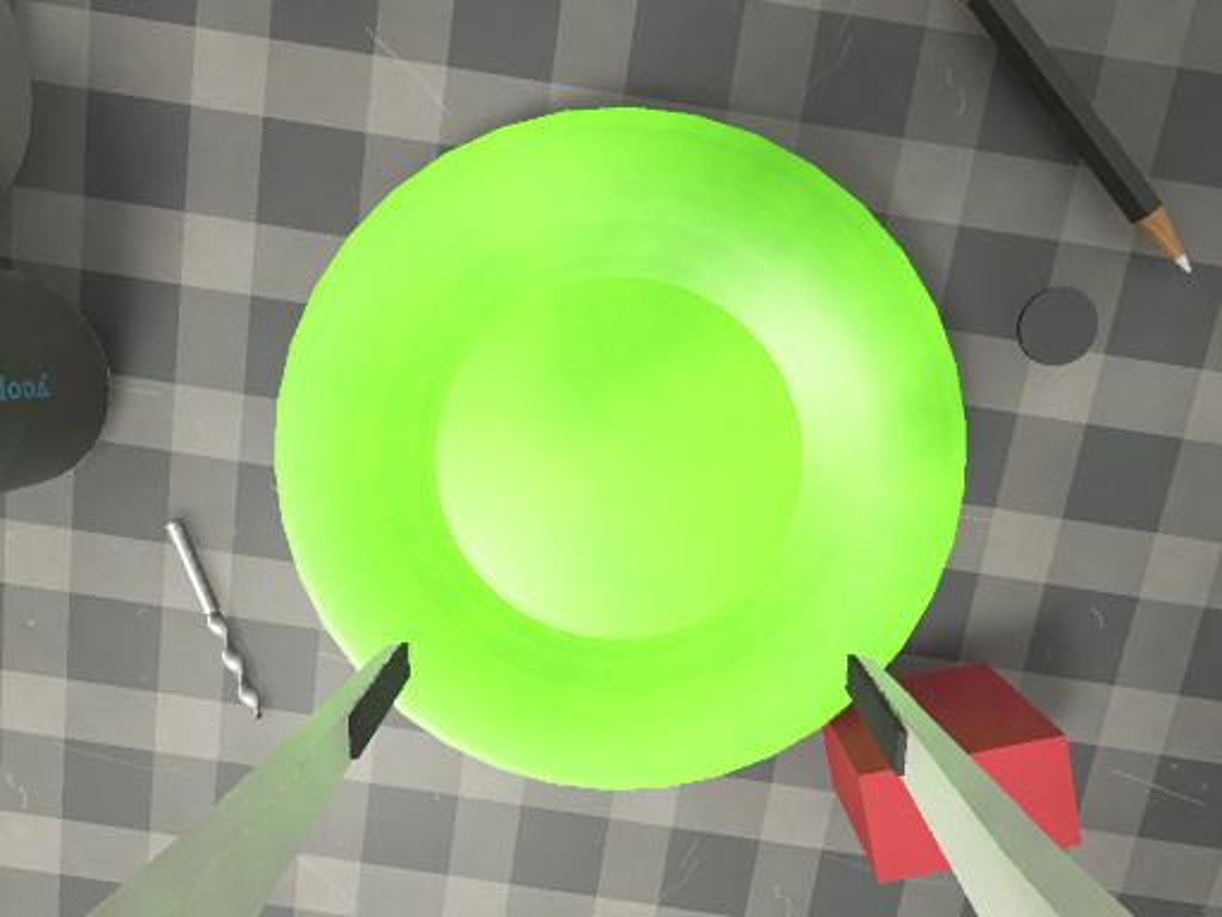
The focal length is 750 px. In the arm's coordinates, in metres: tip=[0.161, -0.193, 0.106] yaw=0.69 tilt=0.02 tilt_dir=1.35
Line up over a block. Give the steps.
Block: pixel (986, 734)
Going straight down, the gripper lands at: (624, 548)
Error right in the picture ≈ 0.101 m
Error up in the picture ≈ -0.042 m
Picture right, in the arm's axes = (cos(yaw), sin(yaw)) = (cos(0.69), sin(0.69)) = (0.771, 0.637)
Picture up, in the arm's axes = (-sin(yaw), cos(yaw)) = (-0.637, 0.771)
Move = error right * picture right + error up * picture up = 0.101 * (0.771, 0.637) + (-0.042) * (-0.637, 0.771) = (0.105, 0.032) m
Goal = tip + move = (0.161, -0.193) + (0.105, 0.032) = (0.266, -0.161) m
Distance to move = sqrt(0.105^2 + 0.032^2) = 0.110 m
Lined up already (within 0.02 m)? 0.110 >= 0.02, so no
